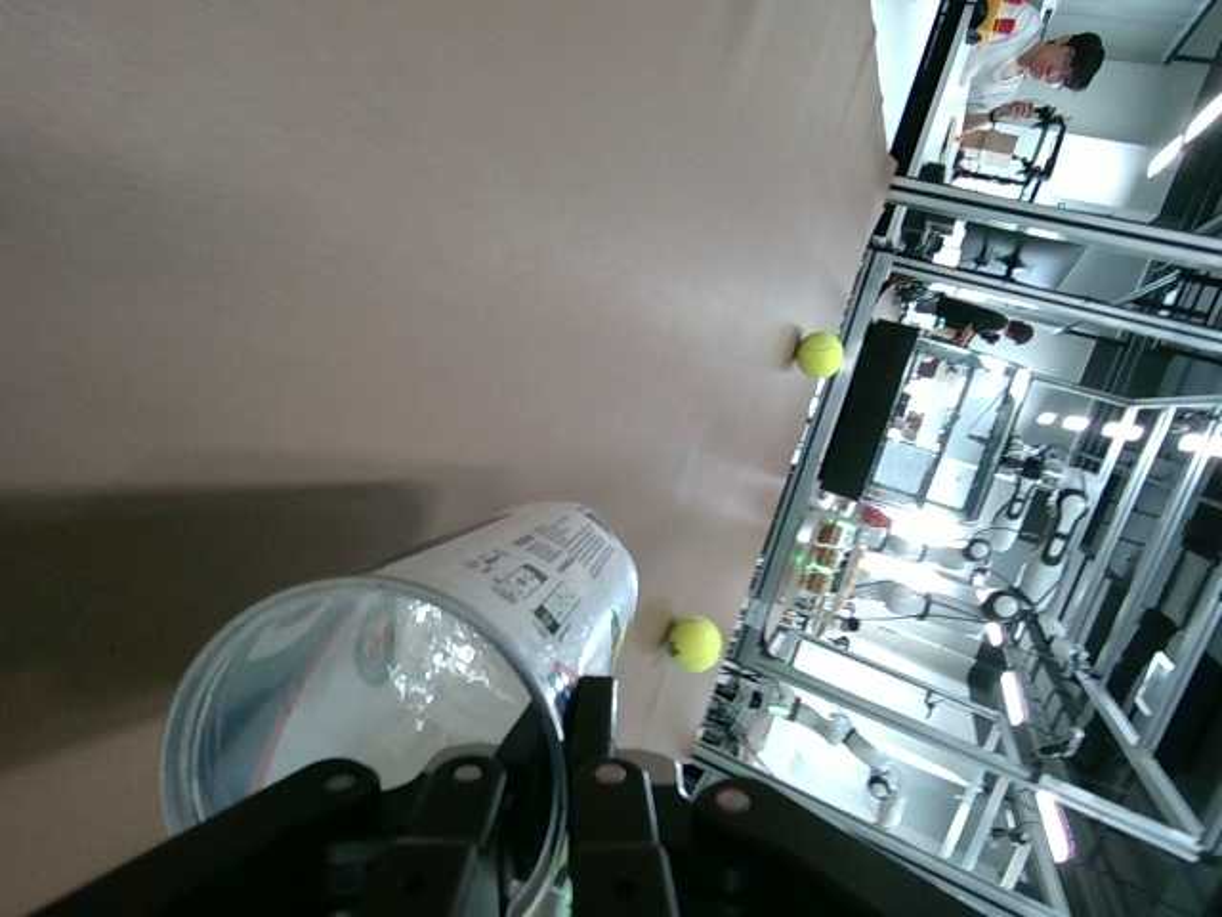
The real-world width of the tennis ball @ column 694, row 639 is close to 6.6 centimeters.
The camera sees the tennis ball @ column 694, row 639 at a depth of 90.0 centimeters.
